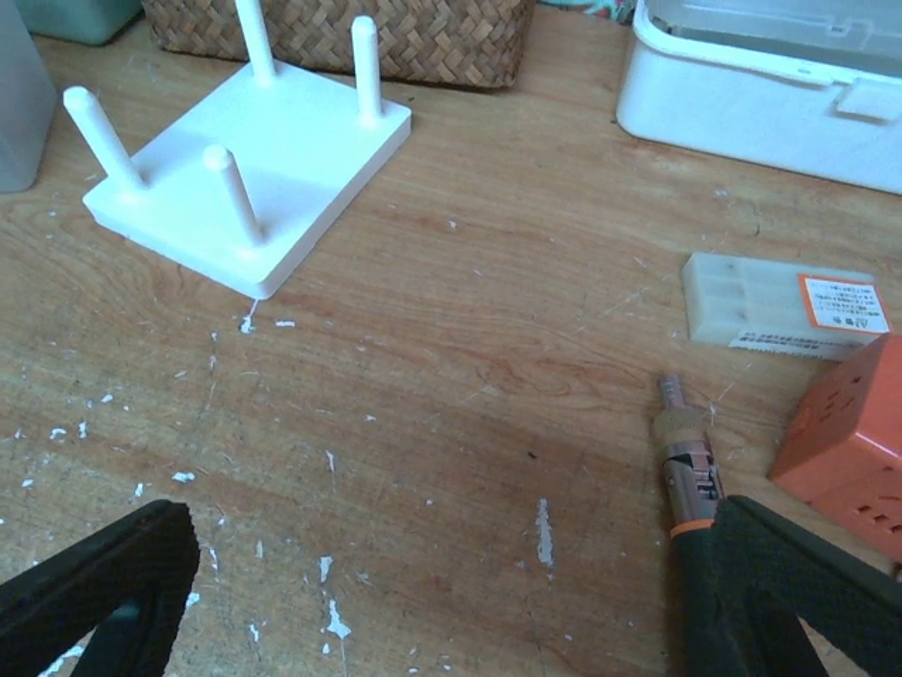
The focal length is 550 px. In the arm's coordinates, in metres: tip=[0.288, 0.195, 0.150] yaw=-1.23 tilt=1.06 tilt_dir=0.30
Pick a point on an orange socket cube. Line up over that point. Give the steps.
Orange socket cube: pixel (837, 464)
Going straight down, the gripper lands at: (432, 618)
Gap right in the image ≈ 0.154 m
Gap up in the image ≈ 0.049 m
Image right, in the arm's axes = (cos(yaw), sin(yaw)) = (cos(-1.23), sin(-1.23)) = (0.334, -0.942)
Image up, in the arm's axes = (-sin(yaw), cos(yaw)) = (0.942, 0.334)
Move = gap right * image right + gap up * image up = 0.154 * (0.334, -0.942) + 0.049 * (0.942, 0.334) = (0.098, -0.129) m
Goal = tip + move = (0.288, 0.195) + (0.098, -0.129) = (0.386, 0.066) m
Distance to move = sqrt(0.098^2 + (-0.129)^2) = 0.162 m
Already lined up (within 0.02 m)? 0.162 >= 0.02, so no
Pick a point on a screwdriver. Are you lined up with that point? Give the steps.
Screwdriver: pixel (691, 471)
Going straight down, the gripper lands at: (432, 618)
Gap right in the image ≈ 0.106 m
Gap up in the image ≈ 0.053 m
Image right, in the arm's axes = (cos(yaw), sin(yaw)) = (cos(-1.23), sin(-1.23)) = (0.334, -0.942)
Image up, in the arm's axes = (-sin(yaw), cos(yaw)) = (0.942, 0.334)
Move = gap right * image right + gap up * image up = 0.106 * (0.334, -0.942) + 0.053 * (0.942, 0.334) = (0.085, -0.082) m
Goal = tip + move = (0.288, 0.195) + (0.085, -0.082) = (0.373, 0.113) m
Distance to move = sqrt(0.085^2 + (-0.082)^2) = 0.118 m
Lined up (within 0.02 m)? 0.118 >= 0.02, so no
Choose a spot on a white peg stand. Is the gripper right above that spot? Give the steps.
White peg stand: pixel (233, 193)
Going straight down, the gripper lands at: (432, 618)
Gap right in the image ≈ -0.096 m
Gap up in the image ≈ 0.164 m
Image right, in the arm's axes = (cos(yaw), sin(yaw)) = (cos(-1.23), sin(-1.23)) = (0.334, -0.942)
Image up, in the arm's axes = (-sin(yaw), cos(yaw)) = (0.942, 0.334)
Move = gap right * image right + gap up * image up = -0.096 * (0.334, -0.942) + 0.164 * (0.942, 0.334) = (0.122, 0.145) m
Goal = tip + move = (0.288, 0.195) + (0.122, 0.145) = (0.410, 0.340) m
Distance to move = sqrt(0.122^2 + 0.145^2) = 0.189 m
Lined up (within 0.02 m)? 0.189 >= 0.02, so no
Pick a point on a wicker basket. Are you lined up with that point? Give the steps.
Wicker basket: pixel (465, 43)
Going straight down, the gripper lands at: (432, 618)
Gap right in the image ≈ 0.013 m
Gap up in the image ≈ 0.316 m
Image right, in the arm's axes = (cos(yaw), sin(yaw)) = (cos(-1.23), sin(-1.23)) = (0.334, -0.942)
Image up, in the arm's axes = (-sin(yaw), cos(yaw)) = (0.942, 0.334)
Move = gap right * image right + gap up * image up = 0.013 * (0.334, -0.942) + 0.316 * (0.942, 0.334) = (0.302, 0.093) m
Goal = tip + move = (0.288, 0.195) + (0.302, 0.093) = (0.590, 0.288) m
Distance to move = sqrt(0.302^2 + 0.093^2) = 0.316 m
Lined up (within 0.02 m)? 0.316 >= 0.02, so no
